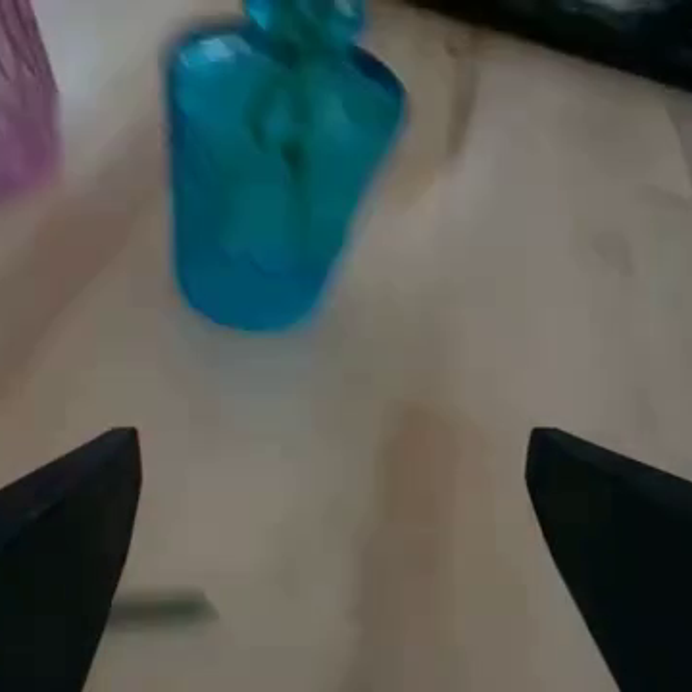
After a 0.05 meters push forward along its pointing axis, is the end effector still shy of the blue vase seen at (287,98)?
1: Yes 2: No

1

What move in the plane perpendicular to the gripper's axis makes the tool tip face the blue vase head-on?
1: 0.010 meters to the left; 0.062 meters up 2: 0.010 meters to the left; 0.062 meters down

1

